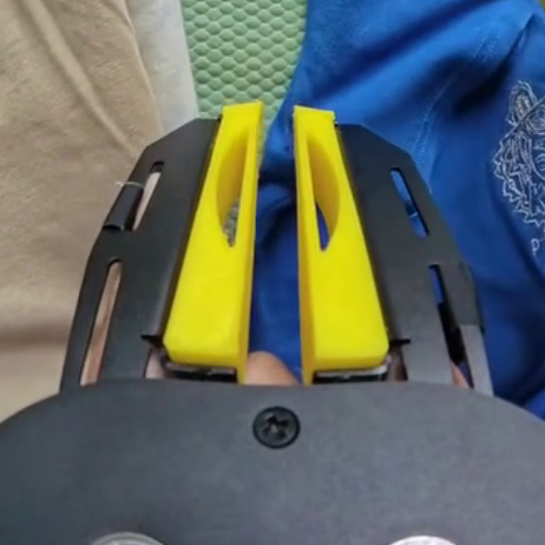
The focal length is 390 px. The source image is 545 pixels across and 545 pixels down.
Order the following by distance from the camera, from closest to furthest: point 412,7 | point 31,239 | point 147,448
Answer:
point 147,448
point 31,239
point 412,7

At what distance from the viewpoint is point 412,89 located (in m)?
0.189

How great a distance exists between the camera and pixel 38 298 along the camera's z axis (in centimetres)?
15.4

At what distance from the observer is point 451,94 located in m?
0.198

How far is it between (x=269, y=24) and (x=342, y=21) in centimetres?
4.1

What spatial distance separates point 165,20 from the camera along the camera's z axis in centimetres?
11.9

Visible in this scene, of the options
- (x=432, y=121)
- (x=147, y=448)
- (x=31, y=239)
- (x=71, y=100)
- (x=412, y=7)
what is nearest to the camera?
(x=147, y=448)

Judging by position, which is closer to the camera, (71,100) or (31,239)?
(71,100)

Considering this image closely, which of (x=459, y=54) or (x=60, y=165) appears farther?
(x=459, y=54)

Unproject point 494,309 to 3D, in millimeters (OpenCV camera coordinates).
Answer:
(152, 34, 250)

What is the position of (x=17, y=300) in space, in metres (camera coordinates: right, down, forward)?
(-0.109, 0.020, 0.151)

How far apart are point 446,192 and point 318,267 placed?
0.579 ft

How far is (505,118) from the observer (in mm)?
206

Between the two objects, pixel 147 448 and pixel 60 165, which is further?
pixel 60 165

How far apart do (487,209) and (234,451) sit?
230 mm

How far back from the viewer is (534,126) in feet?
0.688

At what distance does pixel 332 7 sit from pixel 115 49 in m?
0.123

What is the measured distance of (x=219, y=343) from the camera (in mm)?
72

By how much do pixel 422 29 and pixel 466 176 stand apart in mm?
94

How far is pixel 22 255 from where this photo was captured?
0.143 meters

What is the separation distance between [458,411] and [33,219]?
15.0 cm

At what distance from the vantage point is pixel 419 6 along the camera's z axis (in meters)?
0.172

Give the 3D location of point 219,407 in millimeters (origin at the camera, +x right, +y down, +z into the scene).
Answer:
(-8, 21, 60)
